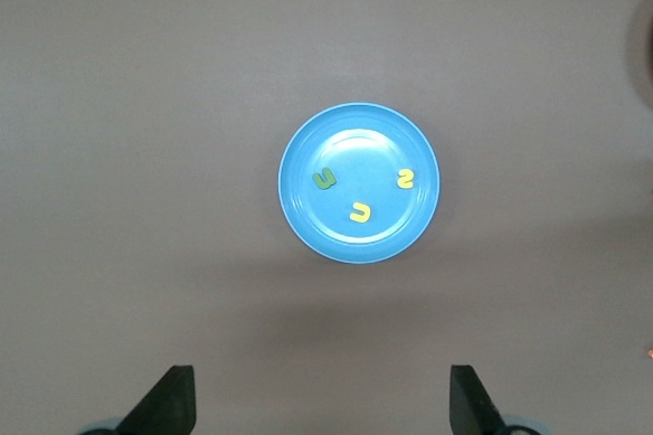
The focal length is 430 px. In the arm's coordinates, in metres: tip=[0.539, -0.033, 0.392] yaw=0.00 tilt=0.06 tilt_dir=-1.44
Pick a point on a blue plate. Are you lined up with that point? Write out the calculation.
Blue plate: at (325, 232)
Where the gripper would land: (340, 214)
Error right in the image ~ -0.020 m
Error up in the image ~ -0.021 m
Image right, in the arm's axes = (cos(yaw), sin(yaw)) = (cos(0.00), sin(0.00)) = (1.000, 0.000)
Image up, in the arm's axes = (-sin(yaw), cos(yaw)) = (0.000, 1.000)
Move = error right * image right + error up * image up = -0.020 * (1.000, 0.000) + (-0.021) * (0.000, 1.000) = (-0.020, -0.021) m
Goal = tip + move = (0.539, -0.033) + (-0.020, -0.021) = (0.519, -0.054) m
Length of the move = sqrt((-0.020)**2 + (-0.021)**2) = 0.029 m
Lined up (within 0.02 m)? 0.029 >= 0.02, so no
